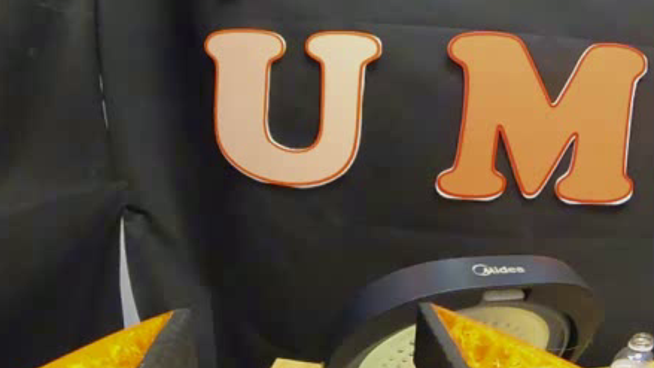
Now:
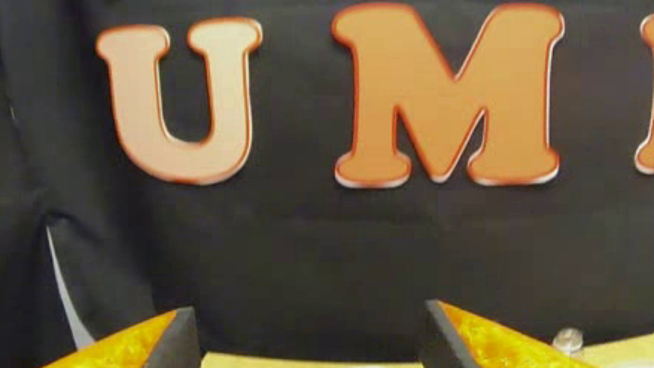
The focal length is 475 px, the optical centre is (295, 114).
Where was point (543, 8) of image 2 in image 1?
[629, 47]
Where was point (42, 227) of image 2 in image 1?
[117, 221]
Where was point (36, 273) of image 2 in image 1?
[105, 269]
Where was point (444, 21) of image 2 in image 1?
[546, 52]
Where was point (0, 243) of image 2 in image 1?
[75, 234]
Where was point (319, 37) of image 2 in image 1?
[433, 57]
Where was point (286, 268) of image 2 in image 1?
[371, 277]
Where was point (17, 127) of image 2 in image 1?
[103, 117]
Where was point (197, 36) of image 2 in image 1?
[315, 44]
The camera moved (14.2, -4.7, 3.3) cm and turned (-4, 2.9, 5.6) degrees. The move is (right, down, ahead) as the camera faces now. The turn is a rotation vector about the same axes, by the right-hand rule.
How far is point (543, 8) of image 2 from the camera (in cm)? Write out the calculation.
In image 1: (629, 47)
Lens distortion: too large to triangulate
Estimated depth ≈ 66.5 cm
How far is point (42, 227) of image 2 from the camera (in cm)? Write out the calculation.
In image 1: (117, 221)
Lens distortion: too large to triangulate
Estimated depth ≈ 90.9 cm
